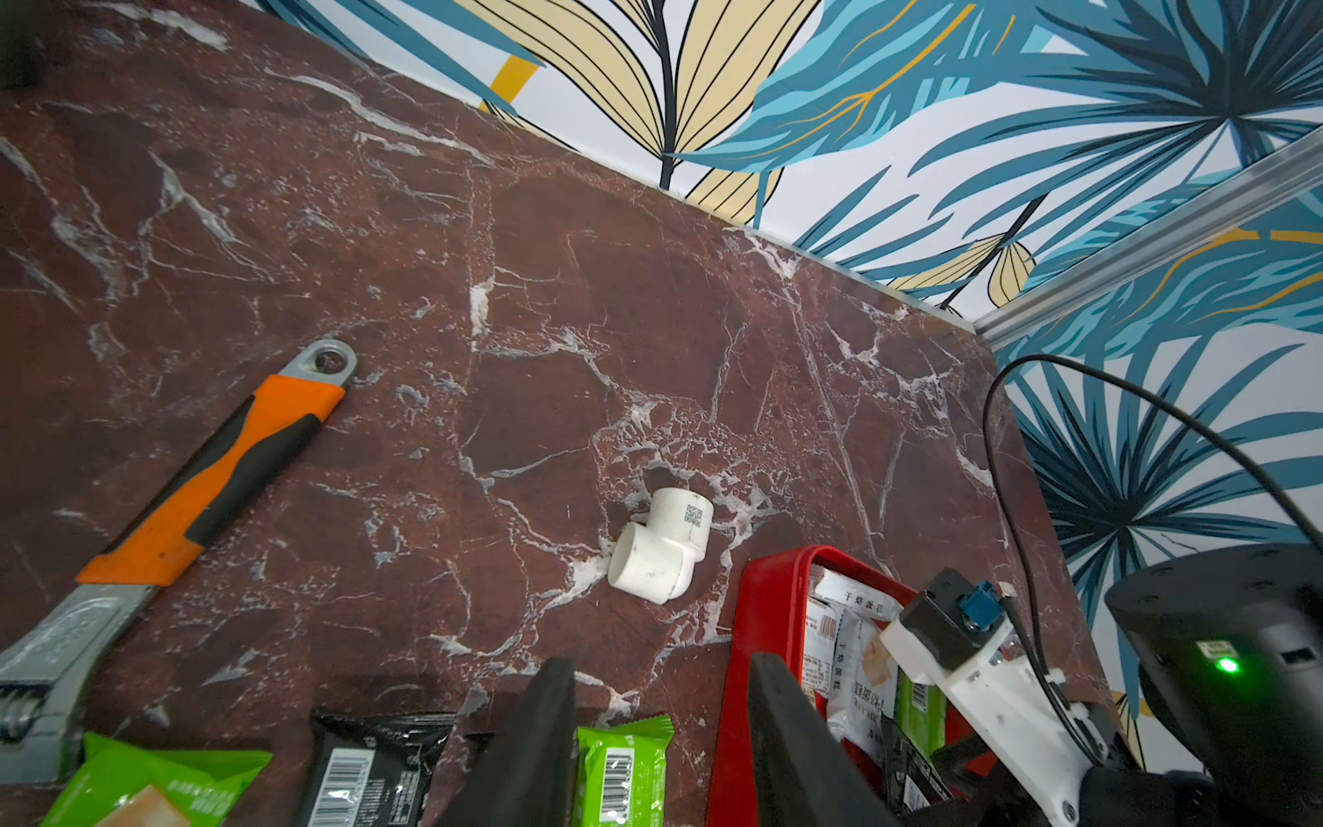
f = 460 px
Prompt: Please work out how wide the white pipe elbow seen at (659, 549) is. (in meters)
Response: 0.047 meters

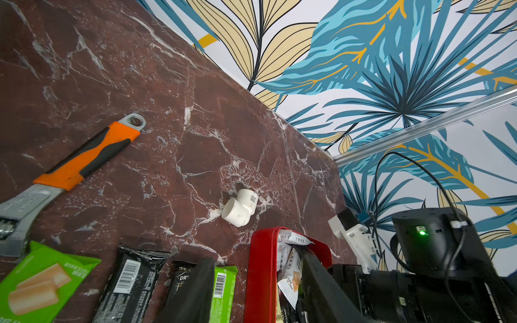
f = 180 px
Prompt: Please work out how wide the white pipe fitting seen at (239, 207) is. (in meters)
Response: 0.045 meters

